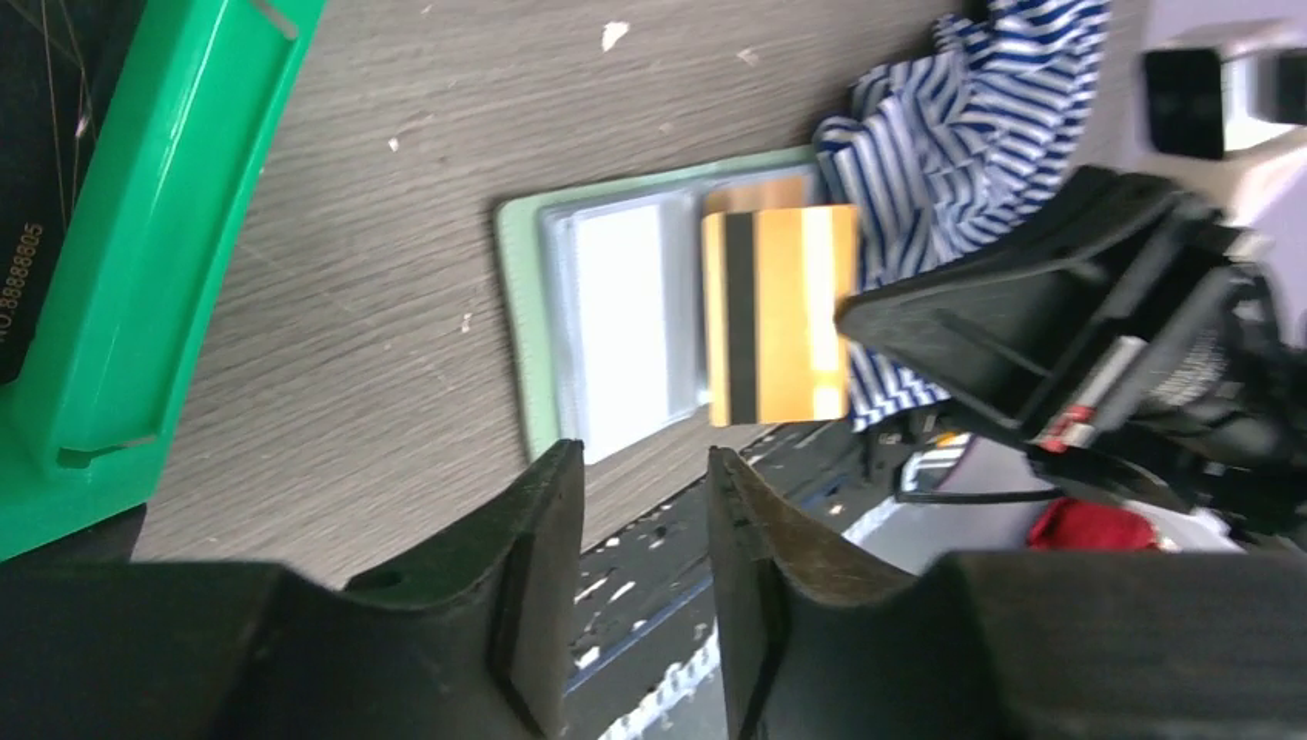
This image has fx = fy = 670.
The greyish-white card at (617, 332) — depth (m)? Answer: 0.238 m
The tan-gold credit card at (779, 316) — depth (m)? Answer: 0.249 m
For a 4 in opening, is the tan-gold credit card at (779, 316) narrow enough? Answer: yes
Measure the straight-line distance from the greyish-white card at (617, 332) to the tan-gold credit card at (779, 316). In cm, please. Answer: 6.1 cm
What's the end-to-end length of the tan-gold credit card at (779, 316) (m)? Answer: 0.083 m
